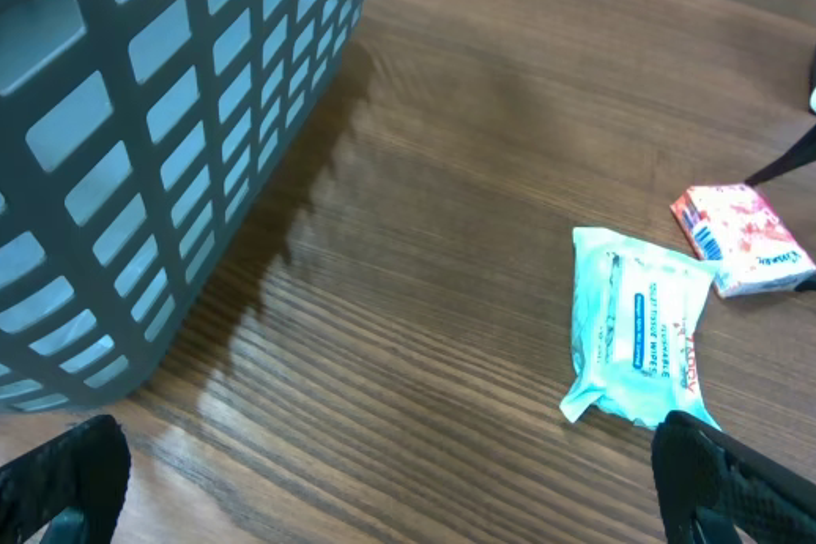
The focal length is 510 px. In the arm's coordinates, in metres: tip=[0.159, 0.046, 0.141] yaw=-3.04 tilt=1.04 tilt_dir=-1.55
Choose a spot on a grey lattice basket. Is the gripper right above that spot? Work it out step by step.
Grey lattice basket: pixel (103, 96)
Going straight down, the gripper lands at: (346, 529)
Error right in the image ≈ -0.072 m
Error up in the image ≈ 0.079 m
Image right, in the arm's axes = (cos(yaw), sin(yaw)) = (cos(-3.04), sin(-3.04)) = (-0.995, -0.101)
Image up, in the arm's axes = (-sin(yaw), cos(yaw)) = (0.101, -0.995)
Move = error right * image right + error up * image up = -0.072 * (-0.995, -0.101) + 0.079 * (0.101, -0.995) = (0.080, -0.071) m
New position = tip + move = (0.159, 0.046) + (0.080, -0.071) = (0.239, -0.025) m
Length of the move = sqrt(0.080^2 + (-0.071)^2) = 0.107 m
Lined up (within 0.02 m)? 0.107 >= 0.02, so no
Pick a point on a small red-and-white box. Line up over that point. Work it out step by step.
Small red-and-white box: pixel (736, 231)
Going straight down, the gripper lands at: (346, 529)
Error right in the image ≈ 0.235 m
Error up in the image ≈ 0.167 m
Image right, in the arm's axes = (cos(yaw), sin(yaw)) = (cos(-3.04), sin(-3.04)) = (-0.995, -0.101)
Image up, in the arm's axes = (-sin(yaw), cos(yaw)) = (0.101, -0.995)
Move = error right * image right + error up * image up = 0.235 * (-0.995, -0.101) + 0.167 * (0.101, -0.995) = (-0.217, -0.190) m
New position = tip + move = (0.159, 0.046) + (-0.217, -0.190) = (-0.058, -0.144) m
Length of the move = sqrt((-0.217)^2 + (-0.190)^2) = 0.288 m
Already lined up (within 0.02 m)? 0.288 >= 0.02, so no
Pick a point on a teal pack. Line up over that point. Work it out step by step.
Teal pack: pixel (641, 284)
Going straight down, the gripper lands at: (346, 529)
Error right in the image ≈ 0.153 m
Error up in the image ≈ 0.117 m
Image right, in the arm's axes = (cos(yaw), sin(yaw)) = (cos(-3.04), sin(-3.04)) = (-0.995, -0.101)
Image up, in the arm's axes = (-sin(yaw), cos(yaw)) = (0.101, -0.995)
Move = error right * image right + error up * image up = 0.153 * (-0.995, -0.101) + 0.117 * (0.101, -0.995) = (-0.140, -0.132) m
New position = tip + move = (0.159, 0.046) + (-0.140, -0.132) = (0.019, -0.086) m
Length of the move = sqrt((-0.140)^2 + (-0.132)^2) = 0.192 m
Already lined up (within 0.02 m)? 0.192 >= 0.02, so no
